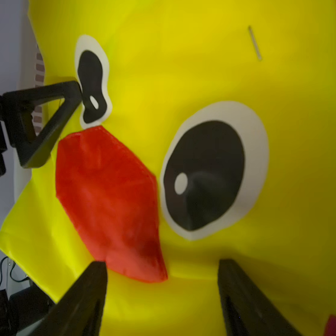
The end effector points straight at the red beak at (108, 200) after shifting 32 mm left and 7 mm up.
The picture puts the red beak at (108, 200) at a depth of 130 mm.
